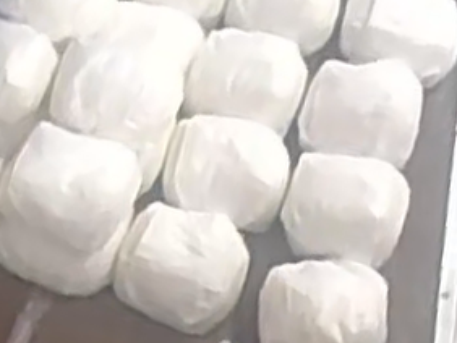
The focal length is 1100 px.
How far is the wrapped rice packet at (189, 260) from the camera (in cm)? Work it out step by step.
Edge pixels: (123, 240), (241, 291)
True span ≈ 8.6 cm
Span in pixels = sqrt((241 - 123)^2 + (291 - 240)^2) = 129 px
Distance from the camera = focal length * true span / span in pixels = 1100 * 8.6 / 129 = 73.3 cm
